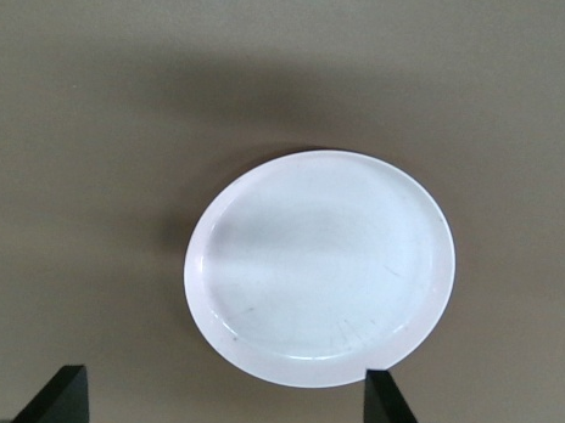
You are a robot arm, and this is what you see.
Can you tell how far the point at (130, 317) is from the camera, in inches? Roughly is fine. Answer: Depth: 14 inches.
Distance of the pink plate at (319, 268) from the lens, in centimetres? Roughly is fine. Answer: Looks like 34 centimetres.
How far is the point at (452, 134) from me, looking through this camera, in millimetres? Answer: Maybe 309 millimetres.
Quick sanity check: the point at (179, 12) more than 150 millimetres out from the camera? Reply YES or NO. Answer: YES.
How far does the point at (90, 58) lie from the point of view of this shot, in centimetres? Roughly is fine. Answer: 28 centimetres from the camera.
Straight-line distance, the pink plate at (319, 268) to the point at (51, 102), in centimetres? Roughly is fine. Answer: approx 21 centimetres
